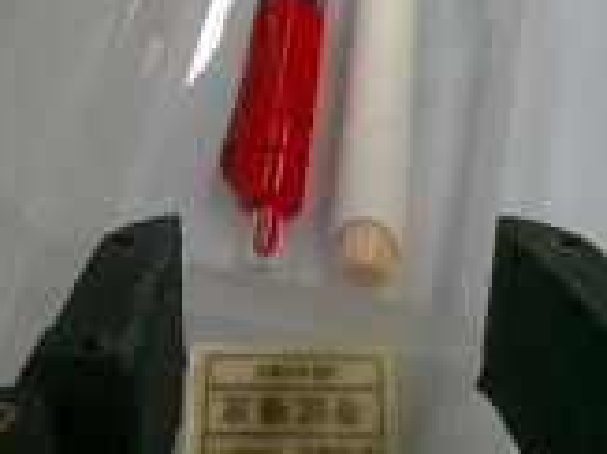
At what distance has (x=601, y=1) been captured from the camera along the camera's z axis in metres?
0.17

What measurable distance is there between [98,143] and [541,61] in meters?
0.09

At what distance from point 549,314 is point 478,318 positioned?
0.06 metres

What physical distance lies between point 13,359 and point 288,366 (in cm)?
5.2

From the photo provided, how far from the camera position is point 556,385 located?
0.08m

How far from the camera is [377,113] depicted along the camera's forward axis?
14.8cm

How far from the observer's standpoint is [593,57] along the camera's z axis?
16.5cm

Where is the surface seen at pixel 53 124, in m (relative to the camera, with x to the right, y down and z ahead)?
(-0.051, -0.021, 0.163)

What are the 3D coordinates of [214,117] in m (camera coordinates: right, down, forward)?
(-0.018, -0.022, 0.162)

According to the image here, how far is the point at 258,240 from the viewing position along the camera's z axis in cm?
14.3

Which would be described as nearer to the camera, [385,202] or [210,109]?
[385,202]

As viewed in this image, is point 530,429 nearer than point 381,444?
Yes

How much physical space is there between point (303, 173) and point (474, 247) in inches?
1.34

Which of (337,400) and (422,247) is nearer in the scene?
(337,400)

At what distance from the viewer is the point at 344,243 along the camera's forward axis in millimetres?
139

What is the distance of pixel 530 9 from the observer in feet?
0.56

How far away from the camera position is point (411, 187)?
0.506 ft

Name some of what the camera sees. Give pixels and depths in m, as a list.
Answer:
- white pen [381,24]: 0.157 m
- eraser [292,414]: 0.124 m
- red pen [288,61]: 0.155 m
